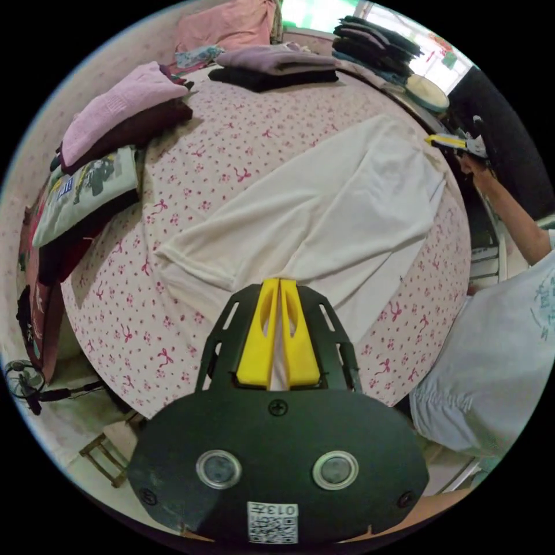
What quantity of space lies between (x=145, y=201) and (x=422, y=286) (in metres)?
0.49

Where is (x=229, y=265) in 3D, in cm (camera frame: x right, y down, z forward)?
(-6.1, -1.9, 19.2)

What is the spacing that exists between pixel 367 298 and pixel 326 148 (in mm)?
266

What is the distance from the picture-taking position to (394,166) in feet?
0.74

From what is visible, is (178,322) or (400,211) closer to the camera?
(178,322)

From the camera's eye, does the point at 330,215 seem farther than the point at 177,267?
Yes

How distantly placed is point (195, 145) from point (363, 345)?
17.24 inches

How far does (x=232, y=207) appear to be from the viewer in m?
0.20

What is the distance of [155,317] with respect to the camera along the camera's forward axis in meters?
0.19

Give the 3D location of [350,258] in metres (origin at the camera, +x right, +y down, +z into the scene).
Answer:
(0.099, -0.031, 0.213)

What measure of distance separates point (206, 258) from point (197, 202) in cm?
9.4

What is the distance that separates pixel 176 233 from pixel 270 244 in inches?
5.44

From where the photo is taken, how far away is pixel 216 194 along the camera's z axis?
208 mm

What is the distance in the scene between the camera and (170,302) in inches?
7.39

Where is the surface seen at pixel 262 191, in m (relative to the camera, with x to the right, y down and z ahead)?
(-0.024, -0.127, 0.211)

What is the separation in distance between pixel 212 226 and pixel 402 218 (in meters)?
0.30

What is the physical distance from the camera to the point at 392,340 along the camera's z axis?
0.21 meters

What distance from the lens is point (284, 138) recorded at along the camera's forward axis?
0.23 m

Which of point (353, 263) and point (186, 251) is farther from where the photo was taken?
point (353, 263)

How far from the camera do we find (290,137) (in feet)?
0.75

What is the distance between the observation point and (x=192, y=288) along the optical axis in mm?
188
